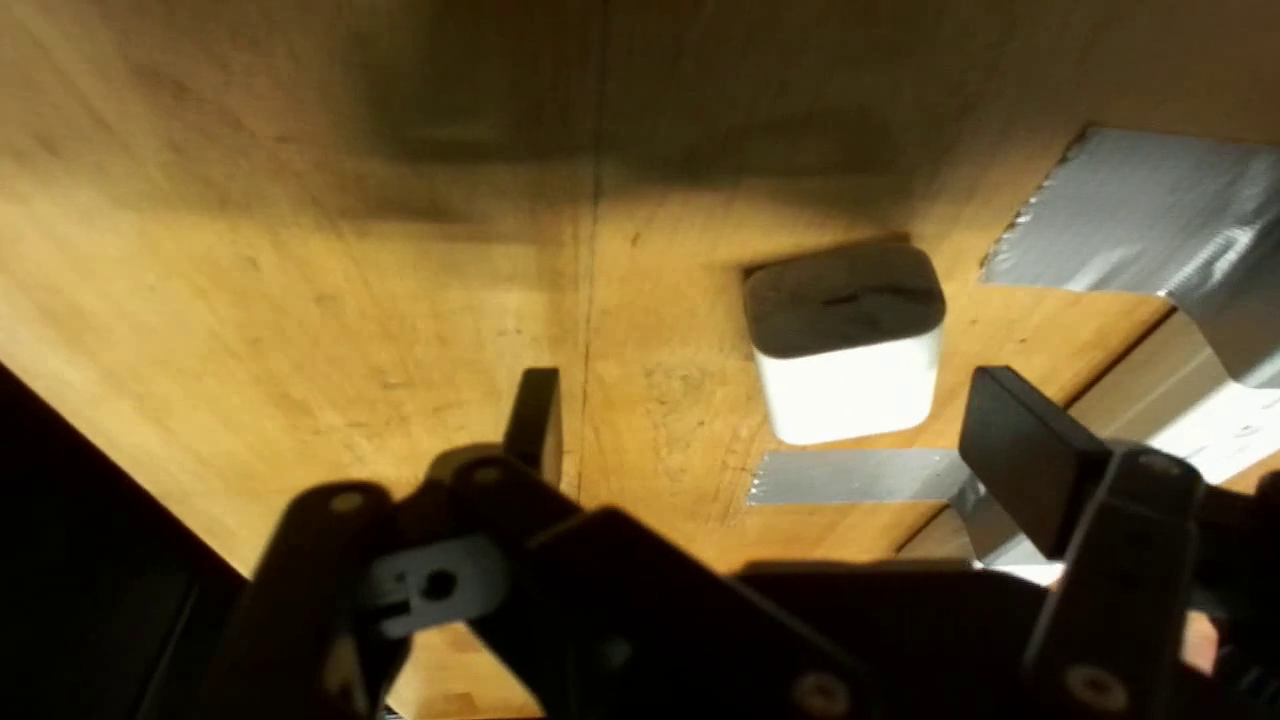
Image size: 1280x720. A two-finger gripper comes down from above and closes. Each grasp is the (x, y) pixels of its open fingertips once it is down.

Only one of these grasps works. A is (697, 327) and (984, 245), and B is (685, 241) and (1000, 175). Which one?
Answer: A

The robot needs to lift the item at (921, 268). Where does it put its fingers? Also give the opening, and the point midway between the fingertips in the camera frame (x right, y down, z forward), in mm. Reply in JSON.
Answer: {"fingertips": [[703, 339], [962, 299]], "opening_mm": 62, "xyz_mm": [46, -10, 178]}

